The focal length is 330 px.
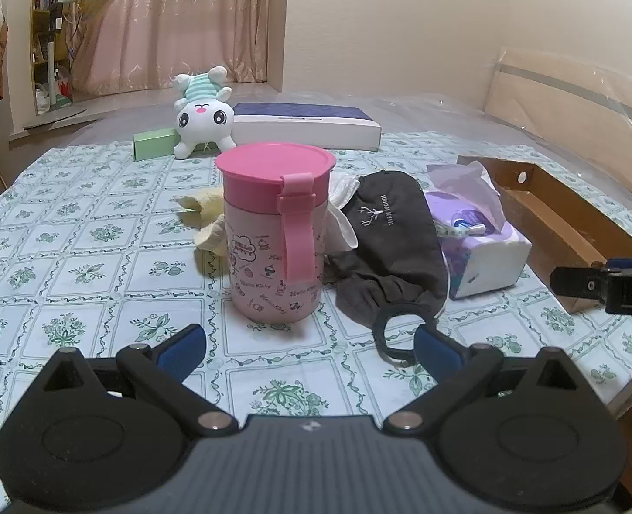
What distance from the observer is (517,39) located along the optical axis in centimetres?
131.3

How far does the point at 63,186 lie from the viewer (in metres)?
0.48

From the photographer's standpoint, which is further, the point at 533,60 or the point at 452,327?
the point at 533,60

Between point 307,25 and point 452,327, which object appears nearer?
point 452,327

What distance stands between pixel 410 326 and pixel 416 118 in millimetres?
1028

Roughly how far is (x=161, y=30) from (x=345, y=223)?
2.20 metres

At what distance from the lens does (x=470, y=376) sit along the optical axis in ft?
0.25

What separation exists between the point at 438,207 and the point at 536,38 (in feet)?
5.83

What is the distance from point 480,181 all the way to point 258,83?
1.95 metres

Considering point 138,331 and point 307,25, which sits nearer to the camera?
point 138,331

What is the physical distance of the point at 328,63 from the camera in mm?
1348

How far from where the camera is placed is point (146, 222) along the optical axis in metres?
0.40

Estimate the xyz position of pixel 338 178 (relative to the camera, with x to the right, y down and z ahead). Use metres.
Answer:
(0.024, -0.081, 0.332)

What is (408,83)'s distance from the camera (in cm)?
148.4

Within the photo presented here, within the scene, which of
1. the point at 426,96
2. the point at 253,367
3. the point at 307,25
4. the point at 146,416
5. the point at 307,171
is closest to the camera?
the point at 146,416

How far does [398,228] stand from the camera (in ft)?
1.05

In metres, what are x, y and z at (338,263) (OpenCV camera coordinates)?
(0.023, 0.007, 0.329)

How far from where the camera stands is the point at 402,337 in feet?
0.89

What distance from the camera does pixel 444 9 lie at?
1271mm

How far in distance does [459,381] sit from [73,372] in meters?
0.11

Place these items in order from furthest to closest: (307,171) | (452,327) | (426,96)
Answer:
(426,96) > (452,327) > (307,171)

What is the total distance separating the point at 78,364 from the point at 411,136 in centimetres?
93.0

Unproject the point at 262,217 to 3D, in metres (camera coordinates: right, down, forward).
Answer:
(-0.038, -0.028, 0.227)
